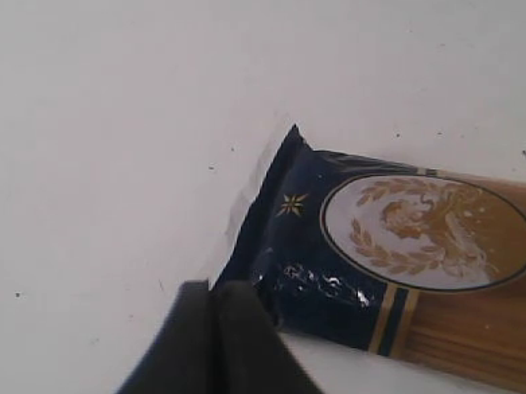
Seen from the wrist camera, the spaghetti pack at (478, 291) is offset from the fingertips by 8.7 centimetres right.
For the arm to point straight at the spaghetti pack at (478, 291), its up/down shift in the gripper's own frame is 4.7 centimetres down.
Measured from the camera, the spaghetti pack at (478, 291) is 21.9 centimetres away.
